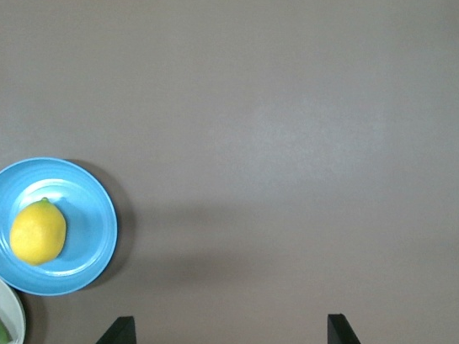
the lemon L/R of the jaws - left
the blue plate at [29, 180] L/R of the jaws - left
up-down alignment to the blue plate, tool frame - up: 2.1 inches
